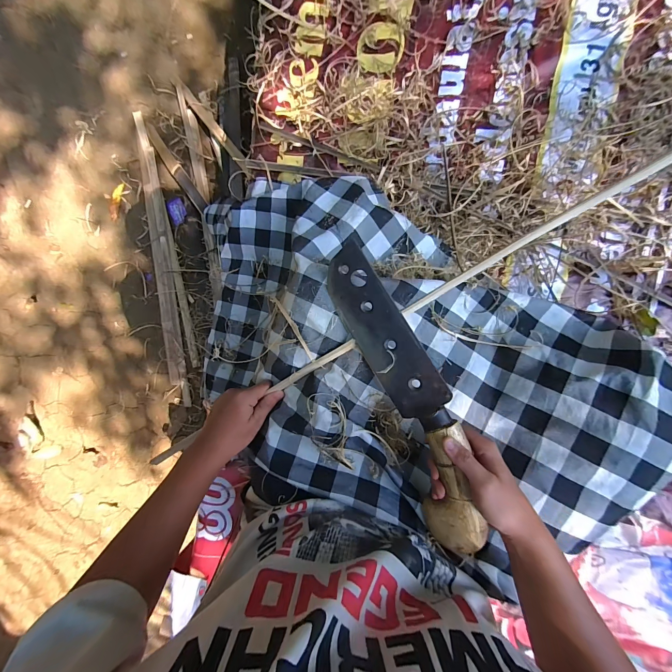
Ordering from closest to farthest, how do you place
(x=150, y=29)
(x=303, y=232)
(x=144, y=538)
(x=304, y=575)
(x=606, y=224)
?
(x=304, y=575) → (x=144, y=538) → (x=303, y=232) → (x=606, y=224) → (x=150, y=29)

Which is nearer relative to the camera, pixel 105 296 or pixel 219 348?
pixel 219 348

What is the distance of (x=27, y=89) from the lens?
1.003m

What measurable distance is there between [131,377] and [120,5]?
1250 millimetres

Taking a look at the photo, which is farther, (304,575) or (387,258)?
(387,258)

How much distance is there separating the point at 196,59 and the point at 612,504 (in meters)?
1.495

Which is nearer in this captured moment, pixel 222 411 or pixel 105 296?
pixel 222 411

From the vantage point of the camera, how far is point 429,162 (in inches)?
20.54

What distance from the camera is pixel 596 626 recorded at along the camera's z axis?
0.895 feet

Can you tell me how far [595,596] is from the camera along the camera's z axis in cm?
51.6

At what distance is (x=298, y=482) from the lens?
1.254ft

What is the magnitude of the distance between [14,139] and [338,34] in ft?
4.045

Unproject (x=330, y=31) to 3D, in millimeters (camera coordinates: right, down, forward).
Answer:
(-11, -545, 533)

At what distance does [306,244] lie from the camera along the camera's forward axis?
1.350ft

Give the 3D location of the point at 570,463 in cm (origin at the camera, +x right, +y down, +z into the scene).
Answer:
(27.5, 15.0, 34.9)

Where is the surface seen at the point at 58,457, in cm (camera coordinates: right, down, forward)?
(-111.2, 48.5, 119.0)

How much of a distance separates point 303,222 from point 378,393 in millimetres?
271

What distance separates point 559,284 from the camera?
50.8 centimetres

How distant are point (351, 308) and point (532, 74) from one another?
1.706ft

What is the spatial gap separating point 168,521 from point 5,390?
136.1 centimetres

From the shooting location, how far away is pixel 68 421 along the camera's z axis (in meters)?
1.180

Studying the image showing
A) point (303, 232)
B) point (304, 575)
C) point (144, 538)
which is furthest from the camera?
point (303, 232)

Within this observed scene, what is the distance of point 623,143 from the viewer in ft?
1.528
